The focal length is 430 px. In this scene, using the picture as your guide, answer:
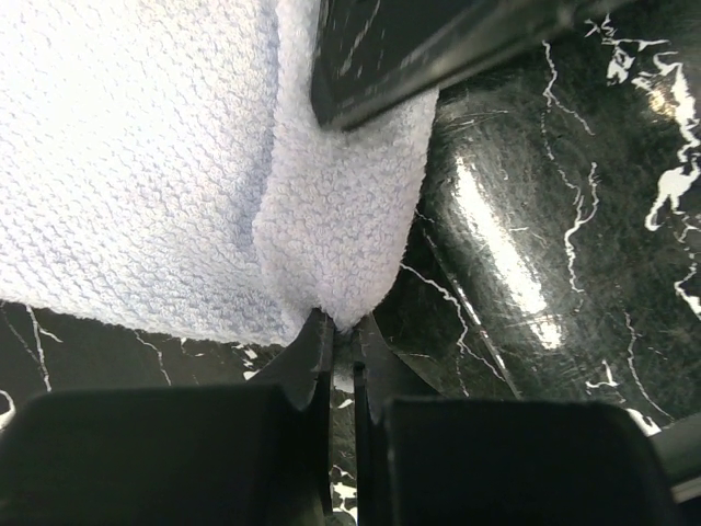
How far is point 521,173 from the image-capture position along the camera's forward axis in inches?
5.51

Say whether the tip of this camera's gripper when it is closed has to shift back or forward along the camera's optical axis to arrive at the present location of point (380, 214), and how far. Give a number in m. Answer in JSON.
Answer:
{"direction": "back", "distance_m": 0.023}

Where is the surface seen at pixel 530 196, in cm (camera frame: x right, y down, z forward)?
(5.9, -2.3, 14.1)

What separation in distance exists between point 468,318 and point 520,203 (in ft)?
0.14

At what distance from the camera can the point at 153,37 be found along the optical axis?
133 mm

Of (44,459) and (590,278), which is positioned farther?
(590,278)

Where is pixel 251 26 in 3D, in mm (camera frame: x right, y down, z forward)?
(-31, -74, 130)

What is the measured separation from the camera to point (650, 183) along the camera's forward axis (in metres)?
0.14

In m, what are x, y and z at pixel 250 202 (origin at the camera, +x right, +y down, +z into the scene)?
(-0.033, -0.021, 0.138)

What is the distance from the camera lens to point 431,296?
153 millimetres

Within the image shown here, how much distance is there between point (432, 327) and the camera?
0.15 meters

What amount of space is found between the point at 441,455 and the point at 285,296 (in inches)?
4.15

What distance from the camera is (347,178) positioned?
124 millimetres

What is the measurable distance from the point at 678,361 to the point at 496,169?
0.09 meters

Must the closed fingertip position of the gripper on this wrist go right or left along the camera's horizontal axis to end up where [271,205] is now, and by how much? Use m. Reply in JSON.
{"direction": "left", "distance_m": 0.023}

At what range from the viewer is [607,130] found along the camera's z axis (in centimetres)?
13.4

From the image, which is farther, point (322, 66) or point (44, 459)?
point (322, 66)

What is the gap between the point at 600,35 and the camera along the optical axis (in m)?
0.13

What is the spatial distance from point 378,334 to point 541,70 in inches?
3.82

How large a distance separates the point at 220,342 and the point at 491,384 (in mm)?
100

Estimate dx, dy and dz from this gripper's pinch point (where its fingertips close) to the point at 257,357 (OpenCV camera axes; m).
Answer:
(-0.035, 0.016, 0.018)

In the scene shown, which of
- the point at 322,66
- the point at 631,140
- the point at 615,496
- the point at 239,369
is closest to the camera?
the point at 615,496

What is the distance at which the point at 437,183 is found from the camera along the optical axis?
0.14 m

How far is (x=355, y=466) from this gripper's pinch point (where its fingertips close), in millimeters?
65

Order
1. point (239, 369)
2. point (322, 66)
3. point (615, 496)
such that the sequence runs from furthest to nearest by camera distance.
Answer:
1. point (239, 369)
2. point (322, 66)
3. point (615, 496)

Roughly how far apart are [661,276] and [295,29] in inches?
5.56
